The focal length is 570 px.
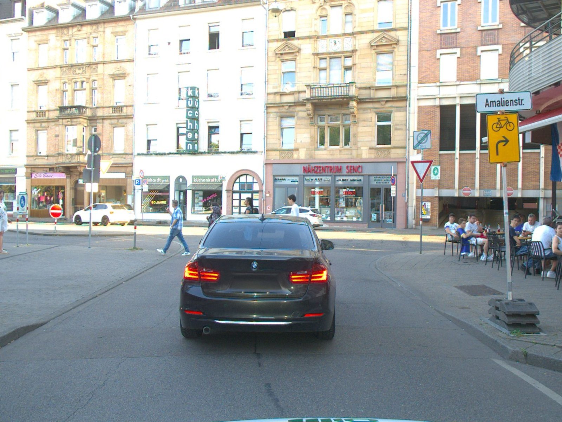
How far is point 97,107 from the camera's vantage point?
48.4 metres

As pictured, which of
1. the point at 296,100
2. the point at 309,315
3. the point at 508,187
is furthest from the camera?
the point at 296,100

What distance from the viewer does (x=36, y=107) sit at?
2016 inches

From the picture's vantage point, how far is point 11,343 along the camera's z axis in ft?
22.1

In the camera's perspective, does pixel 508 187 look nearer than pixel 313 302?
No

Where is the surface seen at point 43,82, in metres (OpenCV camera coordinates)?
(-20.86, -10.74, 50.68)

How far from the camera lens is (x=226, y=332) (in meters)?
5.72

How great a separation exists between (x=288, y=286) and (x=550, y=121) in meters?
8.13

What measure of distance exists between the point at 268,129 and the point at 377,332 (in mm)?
36179

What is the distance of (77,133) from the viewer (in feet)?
159

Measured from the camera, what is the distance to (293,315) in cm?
575

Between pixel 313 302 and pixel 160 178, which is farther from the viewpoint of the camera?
pixel 160 178

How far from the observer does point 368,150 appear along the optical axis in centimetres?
3957

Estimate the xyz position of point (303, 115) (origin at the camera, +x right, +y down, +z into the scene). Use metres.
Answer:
(1.67, -6.64, 41.44)

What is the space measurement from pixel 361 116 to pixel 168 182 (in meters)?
16.5

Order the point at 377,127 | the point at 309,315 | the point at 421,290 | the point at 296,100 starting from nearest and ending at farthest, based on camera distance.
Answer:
1. the point at 309,315
2. the point at 421,290
3. the point at 296,100
4. the point at 377,127

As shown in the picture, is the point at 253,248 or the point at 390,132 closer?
the point at 253,248

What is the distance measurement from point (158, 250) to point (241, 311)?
14.8 metres

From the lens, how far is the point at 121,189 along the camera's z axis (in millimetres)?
52645

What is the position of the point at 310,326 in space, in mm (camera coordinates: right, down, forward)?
(305, 1140, 5882)

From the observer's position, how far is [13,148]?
173 ft

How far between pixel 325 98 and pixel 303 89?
8.46ft

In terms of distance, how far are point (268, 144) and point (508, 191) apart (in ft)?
56.7
